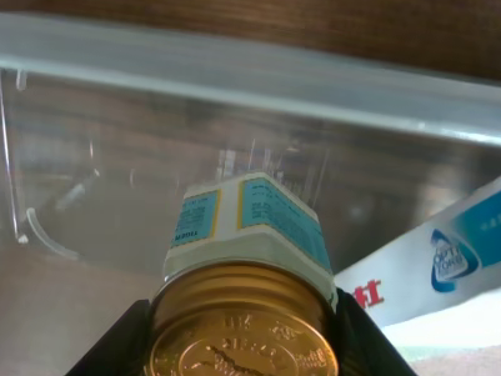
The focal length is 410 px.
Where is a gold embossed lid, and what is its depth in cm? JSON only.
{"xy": [240, 315], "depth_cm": 7.5}
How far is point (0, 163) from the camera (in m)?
0.177
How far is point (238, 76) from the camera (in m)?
0.153
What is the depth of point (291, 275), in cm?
8.1
